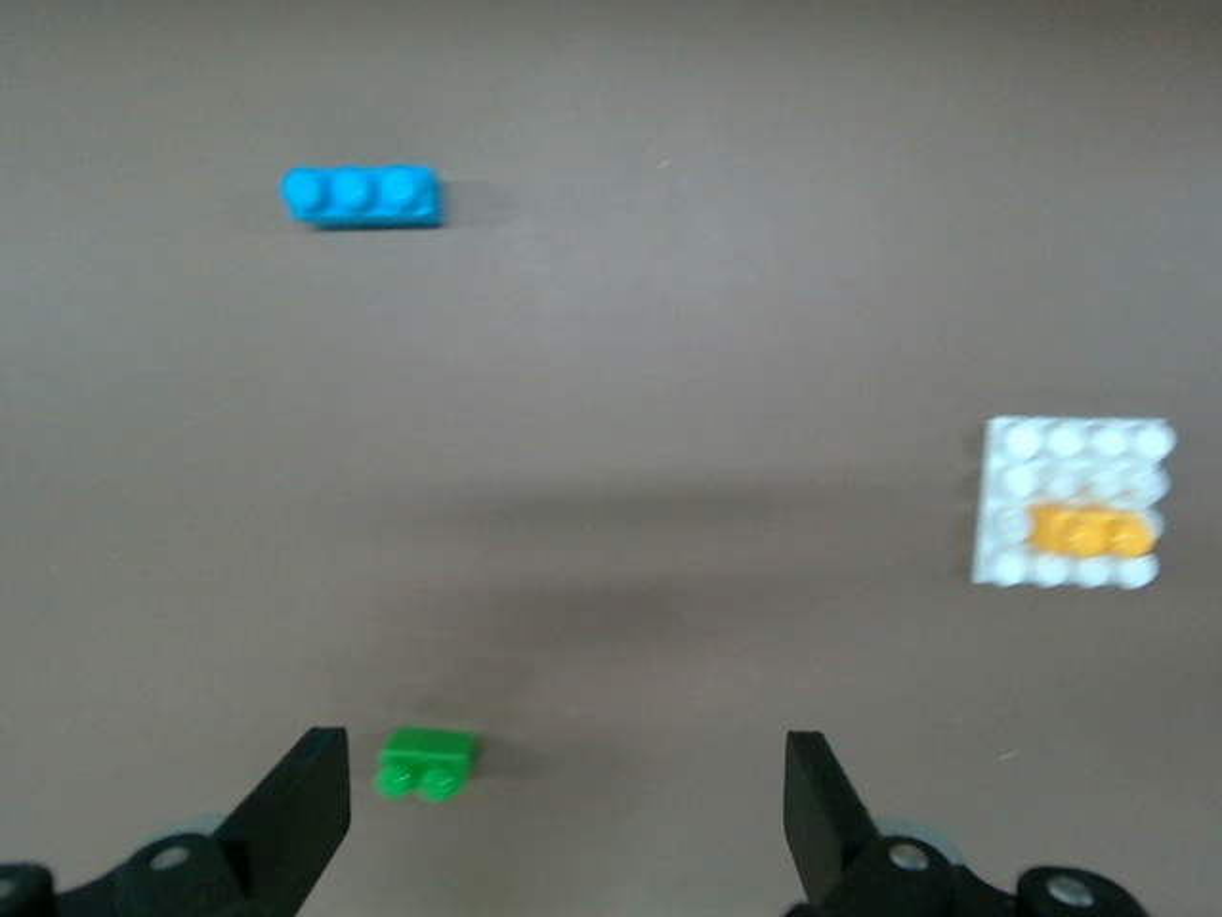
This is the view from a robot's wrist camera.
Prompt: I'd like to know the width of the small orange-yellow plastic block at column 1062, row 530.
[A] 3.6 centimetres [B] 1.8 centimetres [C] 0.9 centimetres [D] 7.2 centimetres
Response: A

